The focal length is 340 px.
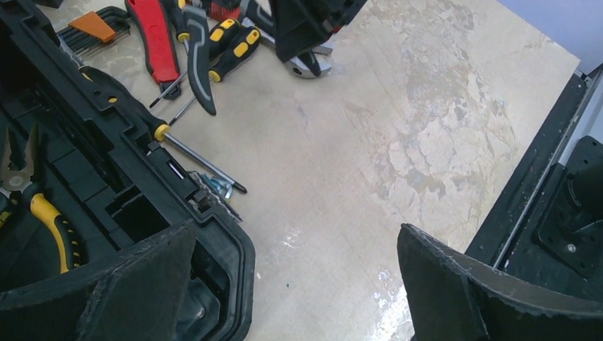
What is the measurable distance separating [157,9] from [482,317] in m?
0.435

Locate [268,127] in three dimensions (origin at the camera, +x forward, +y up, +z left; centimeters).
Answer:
(36.9, 4.6, 3.6)

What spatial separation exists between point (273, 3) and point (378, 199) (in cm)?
21.2

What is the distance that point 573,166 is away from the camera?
41.0 centimetres

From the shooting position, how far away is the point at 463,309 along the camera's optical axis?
0.085m

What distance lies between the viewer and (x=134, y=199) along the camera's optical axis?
0.674 ft

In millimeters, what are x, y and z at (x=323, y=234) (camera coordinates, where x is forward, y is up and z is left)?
(326, -62, -21)

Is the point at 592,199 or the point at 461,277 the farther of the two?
the point at 592,199

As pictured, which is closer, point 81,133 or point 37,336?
point 37,336

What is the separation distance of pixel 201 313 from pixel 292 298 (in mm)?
76

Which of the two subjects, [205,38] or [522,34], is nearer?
[205,38]

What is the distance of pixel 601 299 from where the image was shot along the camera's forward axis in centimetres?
33.5

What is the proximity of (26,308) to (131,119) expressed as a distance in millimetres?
187

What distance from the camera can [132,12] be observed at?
386 millimetres

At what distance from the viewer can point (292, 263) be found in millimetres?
309

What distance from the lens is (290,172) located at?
0.351m

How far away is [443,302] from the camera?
9.7 cm
